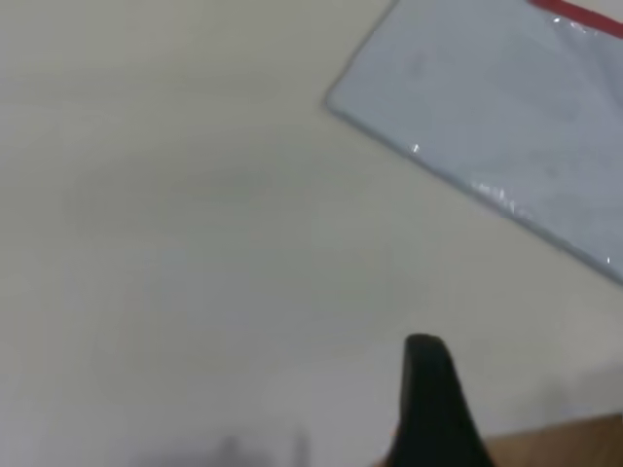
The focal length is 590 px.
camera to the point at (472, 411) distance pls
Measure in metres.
~0.445 m.

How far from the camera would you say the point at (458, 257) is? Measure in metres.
~0.482 m.

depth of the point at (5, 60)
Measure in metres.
~0.480 m.

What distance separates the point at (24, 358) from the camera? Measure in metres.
~0.415 m.

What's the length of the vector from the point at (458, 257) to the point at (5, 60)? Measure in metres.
~0.395 m.

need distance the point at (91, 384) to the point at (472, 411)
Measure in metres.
~0.274 m.

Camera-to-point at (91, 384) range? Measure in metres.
~0.416 m.

